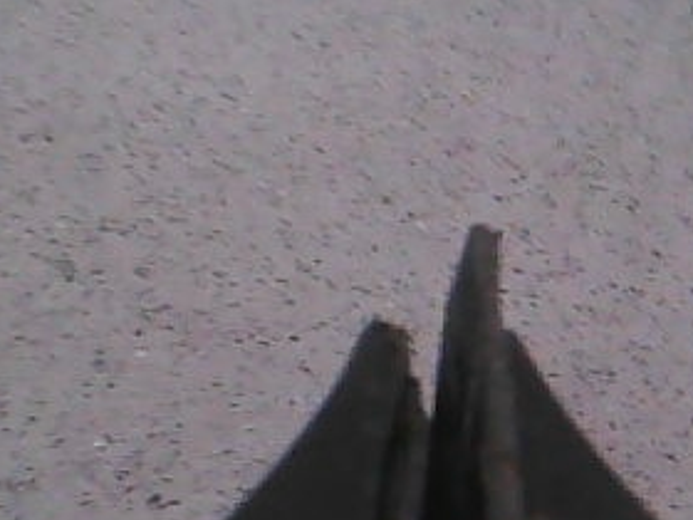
[request] How much distance separates the camera from the spot at pixel x=327, y=355, in centimeters? Round it.
[reply] about 33 centimetres
[request] What's the range from the camera to the spot at pixel x=216, y=437, in centimeters? Round it.
[reply] about 31 centimetres
[request] Estimate the distance that separates the spot at pixel x=501, y=476 and the spot at pixel x=216, y=437. In centimeters, please. Round it.
[reply] about 22 centimetres
[request] Find the distance between the spot at pixel x=214, y=125 and the camera. In centimeters, please. Round it.
[reply] about 41 centimetres
[request] how far away is the spot at pixel x=652, y=446 from the spot at pixel x=327, y=355
In centimeters, please. Round it.
[reply] about 9 centimetres
